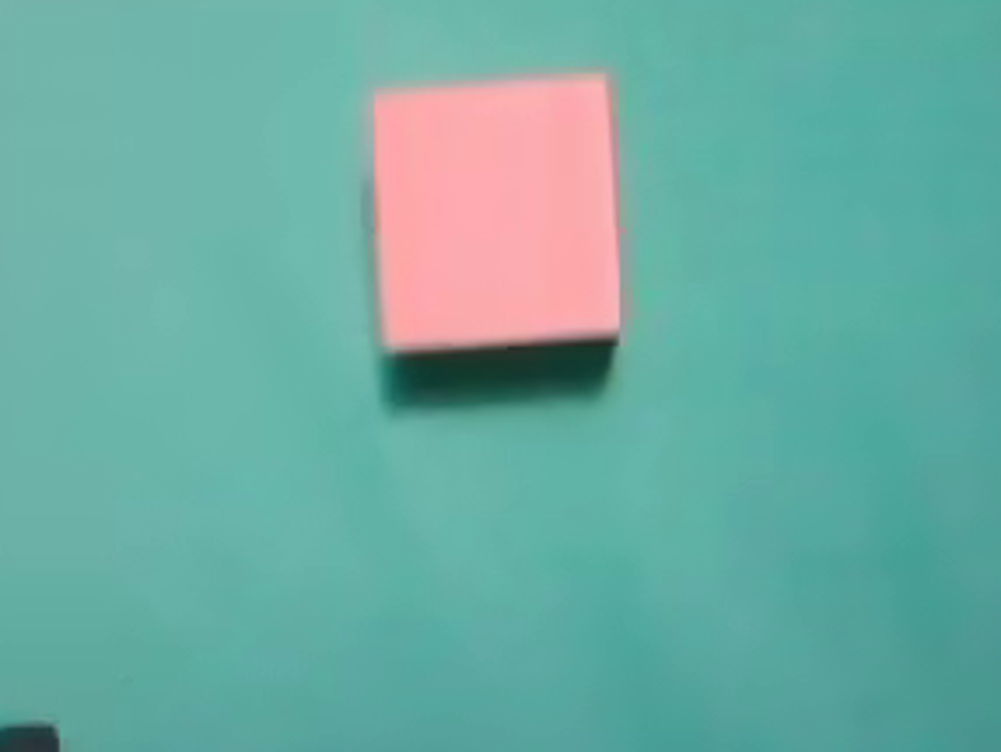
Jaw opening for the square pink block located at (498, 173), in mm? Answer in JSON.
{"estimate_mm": 30}
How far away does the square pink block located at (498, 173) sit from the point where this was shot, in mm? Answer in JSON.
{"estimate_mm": 213}
